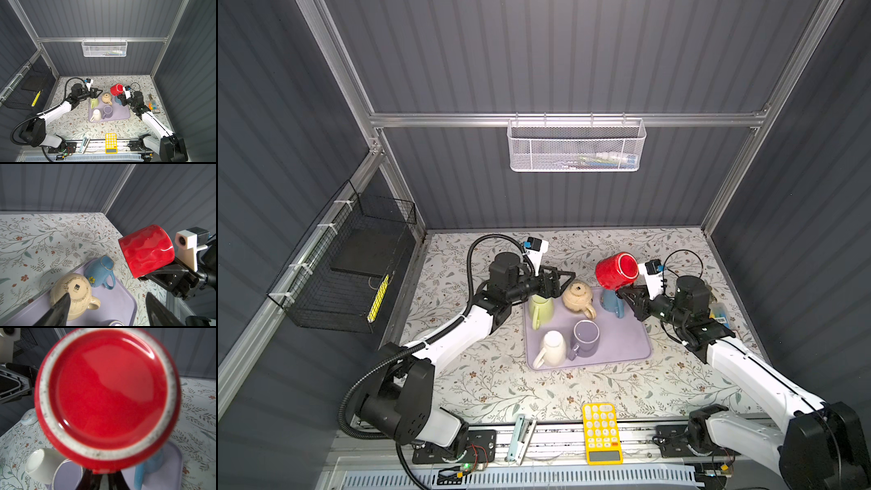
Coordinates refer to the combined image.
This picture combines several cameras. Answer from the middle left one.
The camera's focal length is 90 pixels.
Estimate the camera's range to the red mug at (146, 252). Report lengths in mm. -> Around 164 mm.
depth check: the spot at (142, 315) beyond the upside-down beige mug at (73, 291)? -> Yep.
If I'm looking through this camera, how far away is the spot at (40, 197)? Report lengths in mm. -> Around 398 mm.
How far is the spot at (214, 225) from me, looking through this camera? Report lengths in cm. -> Around 46.7 cm.
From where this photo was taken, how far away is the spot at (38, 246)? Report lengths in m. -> Around 0.319 m.
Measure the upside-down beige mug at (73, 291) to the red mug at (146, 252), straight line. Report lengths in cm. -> Around 17.8 cm.
